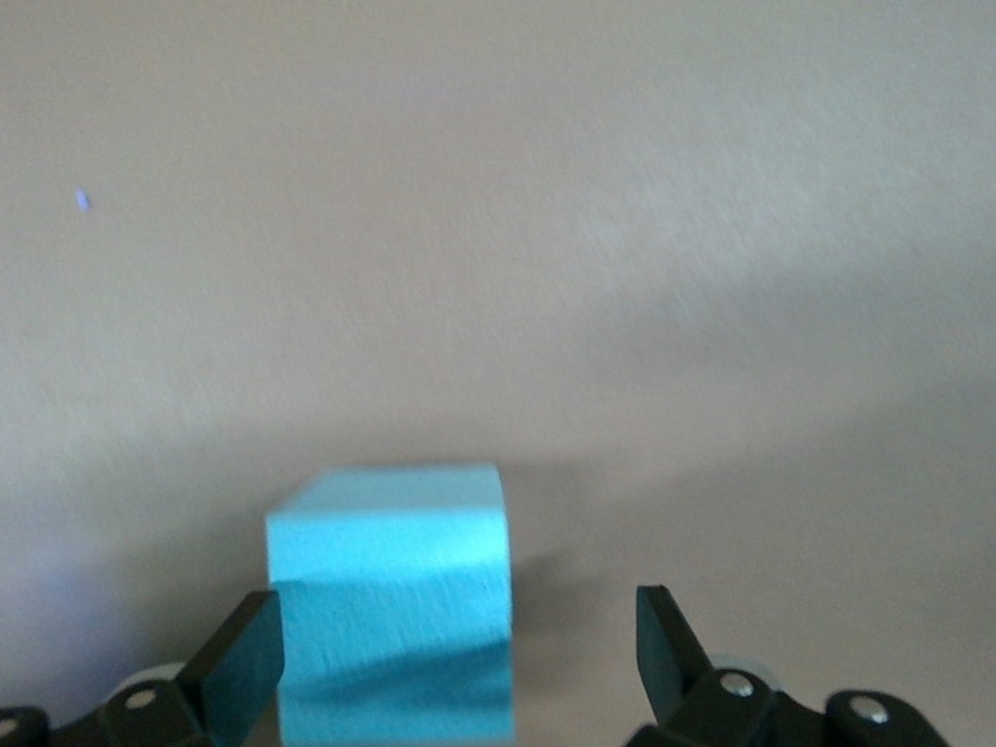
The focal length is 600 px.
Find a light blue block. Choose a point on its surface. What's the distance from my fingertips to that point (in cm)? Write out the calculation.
Where the fingertips would meet: at (462, 595), depth ≈ 16.4 cm
Light blue block: at (392, 575), depth ≈ 14.7 cm
Ahead = object depth - fingertip depth = 14.7 - 16.4 = -1.7 cm
Right of the fingertips ≈ -1.6 cm
Down from the fingertips ≈ -1.1 cm
Total distance = sqrt(ahead^2 + right^2 + down^2) = sqrt((-1.7)^2 + (-1.6)^2 + (-1.1)^2) = 2.6 cm
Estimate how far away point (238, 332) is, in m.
0.205
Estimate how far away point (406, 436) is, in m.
0.208
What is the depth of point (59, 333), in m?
0.204
